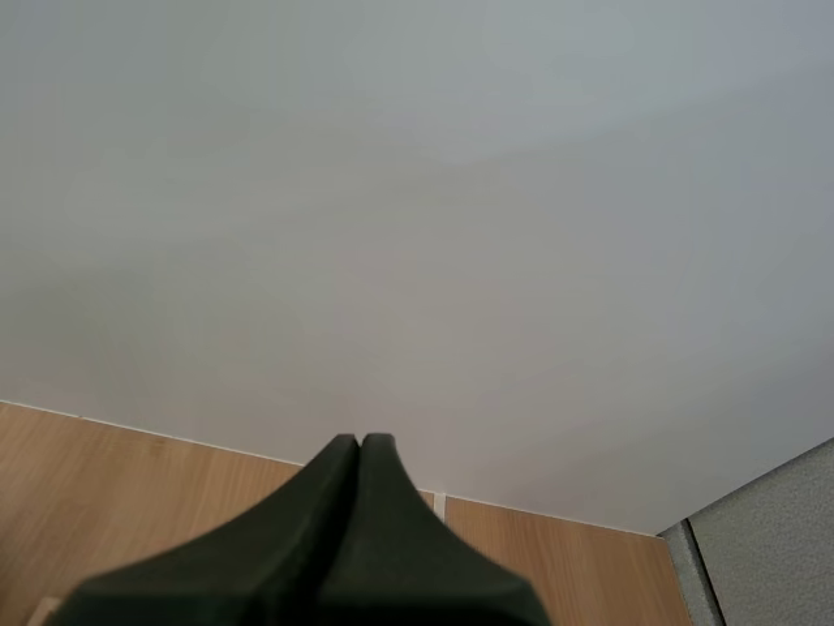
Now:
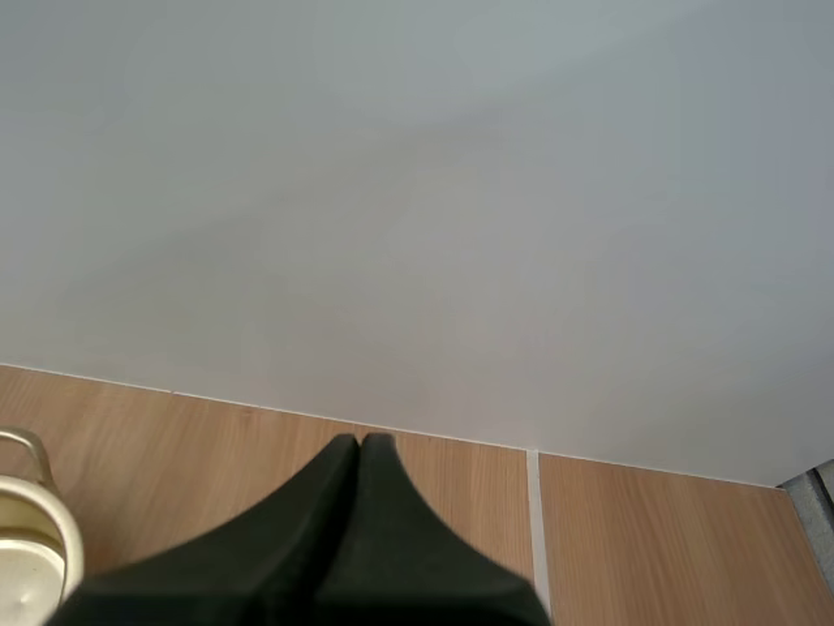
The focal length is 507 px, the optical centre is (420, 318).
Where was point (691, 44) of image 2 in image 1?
[574, 156]
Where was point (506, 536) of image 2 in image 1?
hidden
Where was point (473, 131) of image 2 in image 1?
[397, 201]
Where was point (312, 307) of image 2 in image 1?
[237, 342]
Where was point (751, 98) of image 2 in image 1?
[621, 202]
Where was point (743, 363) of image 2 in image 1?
[624, 420]
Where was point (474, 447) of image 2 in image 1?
hidden
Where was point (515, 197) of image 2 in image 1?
[431, 260]
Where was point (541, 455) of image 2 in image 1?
[448, 499]
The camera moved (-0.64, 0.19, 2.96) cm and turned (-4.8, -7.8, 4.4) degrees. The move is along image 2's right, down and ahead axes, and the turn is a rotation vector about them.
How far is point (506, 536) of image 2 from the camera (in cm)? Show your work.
In image 1: hidden, so can't triangulate
Depth ≈ 44.1 cm
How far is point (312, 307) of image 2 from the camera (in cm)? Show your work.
In image 1: (237, 342)
Lens distortion: small
Corrected for the turn = (237, 342) rotated by (4.8, 7.8, -4.4) degrees = (313, 310)
Parallax in y = 310 − 307 = 3 px, too small to triangulate
Depth ≈ 35.7 cm
